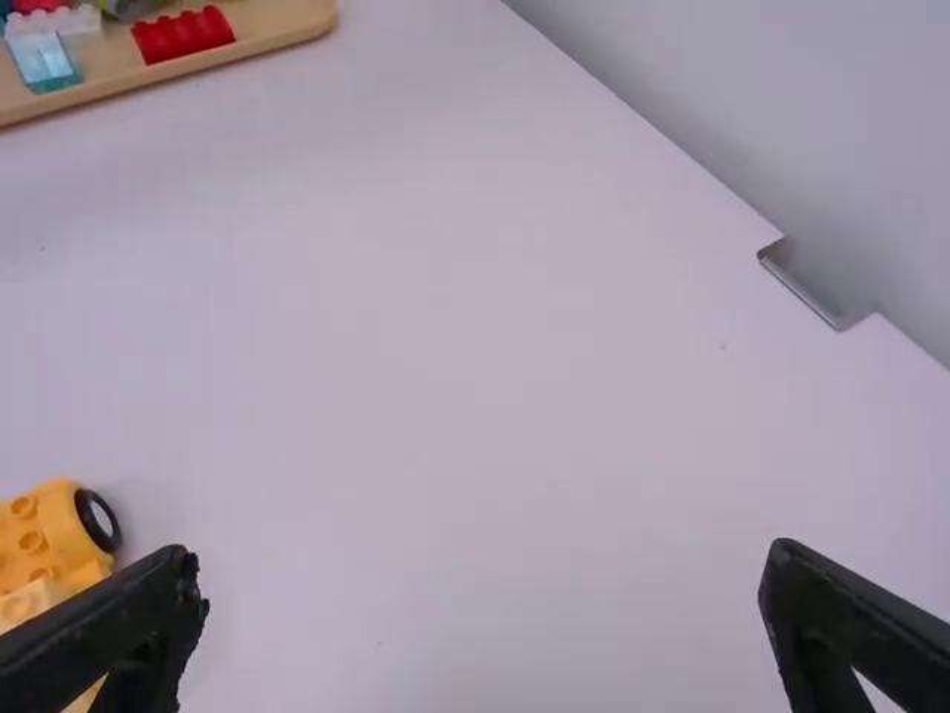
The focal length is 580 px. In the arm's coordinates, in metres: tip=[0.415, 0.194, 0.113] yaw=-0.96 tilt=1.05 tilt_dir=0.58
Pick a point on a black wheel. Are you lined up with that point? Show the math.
Black wheel: at (98, 522)
Where the gripper would land if lowered vertically: (468, 676)
Error right in the image ~ -0.149 m
Error up in the image ~ 0.054 m
Image right, in the arm's axes = (cos(yaw), sin(yaw)) = (cos(-0.96), sin(-0.96)) = (0.574, -0.819)
Image up, in the arm's axes = (-sin(yaw), cos(yaw)) = (0.819, 0.574)
Move = error right * image right + error up * image up = -0.149 * (0.574, -0.819) + 0.054 * (0.819, 0.574) = (-0.041, 0.153) m
Target = tip + move = (0.415, 0.194) + (-0.041, 0.153) = (0.374, 0.347) m
Distance to move = sqrt((-0.041)**2 + 0.153**2) = 0.158 m
Lined up (within 0.02 m)? 0.158 >= 0.02, so no
